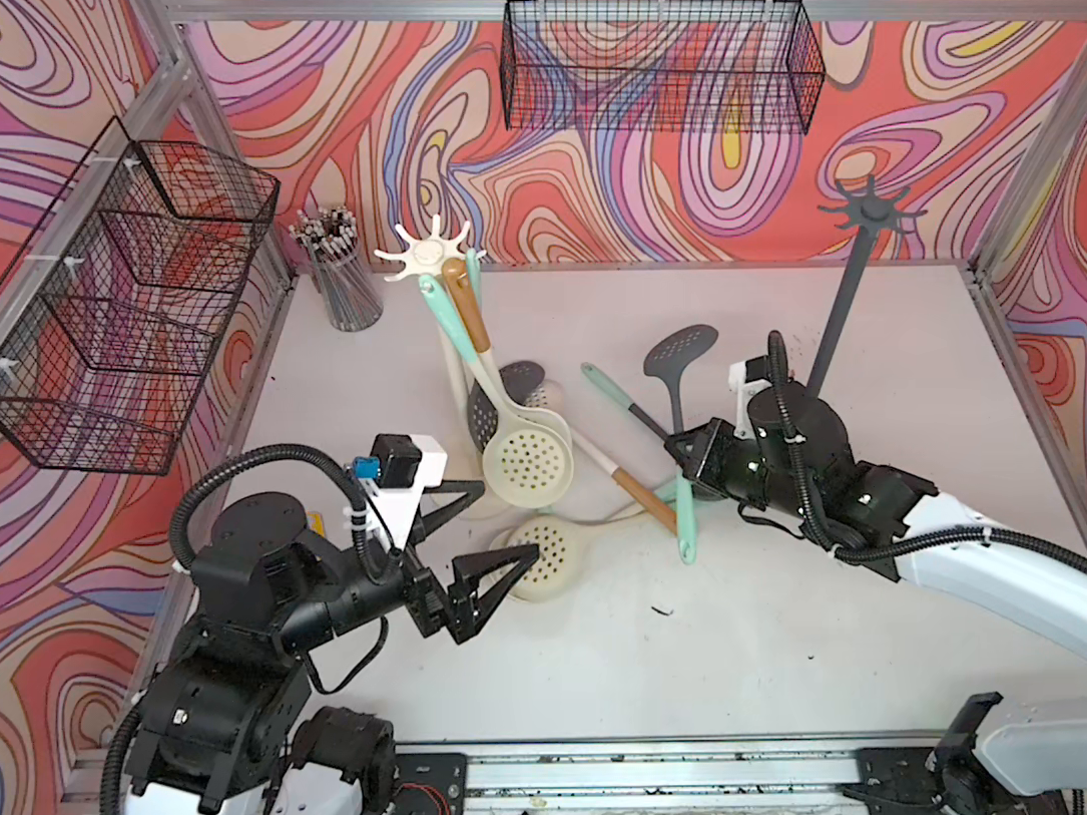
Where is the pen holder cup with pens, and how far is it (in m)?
(326, 238), 1.012 m
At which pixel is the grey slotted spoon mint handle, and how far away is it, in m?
(602, 381), 1.075 m
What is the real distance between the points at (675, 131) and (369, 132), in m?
0.450
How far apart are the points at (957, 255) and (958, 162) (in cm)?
20.6
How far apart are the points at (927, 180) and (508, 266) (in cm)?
68.7
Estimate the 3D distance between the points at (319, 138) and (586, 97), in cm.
39.9
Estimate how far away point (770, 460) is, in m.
0.636
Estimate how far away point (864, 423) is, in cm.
103.3
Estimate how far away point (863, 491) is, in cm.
61.4
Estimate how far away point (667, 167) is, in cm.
113.0
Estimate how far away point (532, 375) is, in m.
1.035
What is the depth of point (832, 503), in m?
0.621
